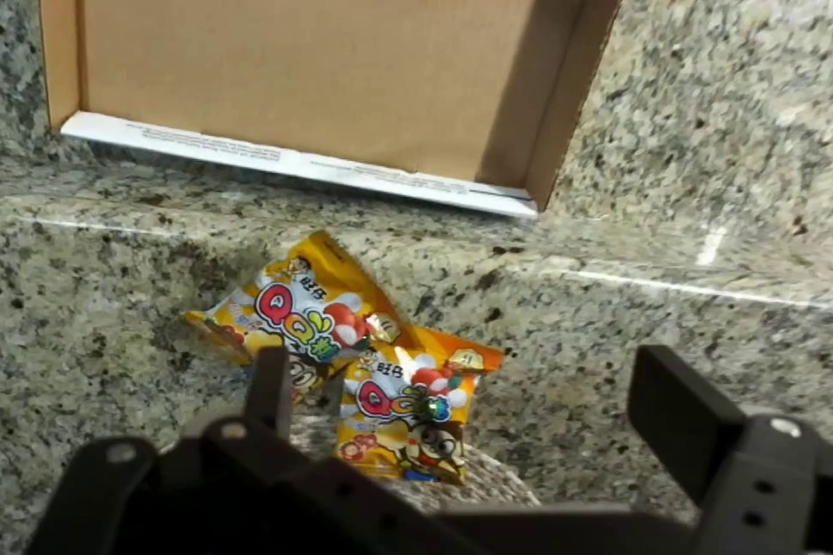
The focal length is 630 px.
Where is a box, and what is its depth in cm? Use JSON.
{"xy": [410, 97], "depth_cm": 42.2}
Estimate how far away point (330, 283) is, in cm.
35.0
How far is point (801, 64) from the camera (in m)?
0.415
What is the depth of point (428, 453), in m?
0.391
